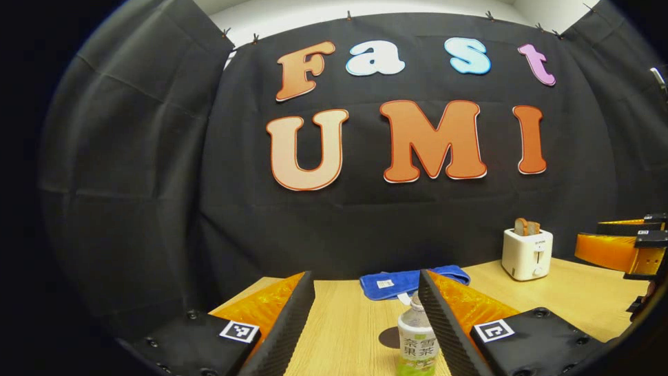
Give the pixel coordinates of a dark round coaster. (390, 337)
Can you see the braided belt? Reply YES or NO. NO.
